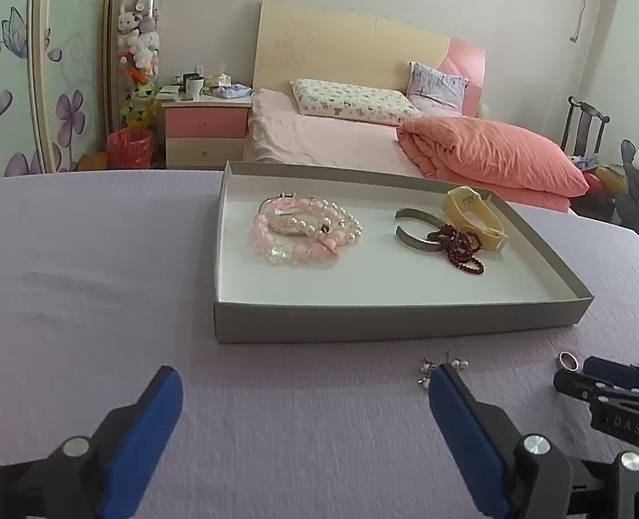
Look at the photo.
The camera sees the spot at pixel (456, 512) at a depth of 152mm.
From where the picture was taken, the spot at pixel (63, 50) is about 1131mm away.
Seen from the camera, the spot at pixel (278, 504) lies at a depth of 147mm.
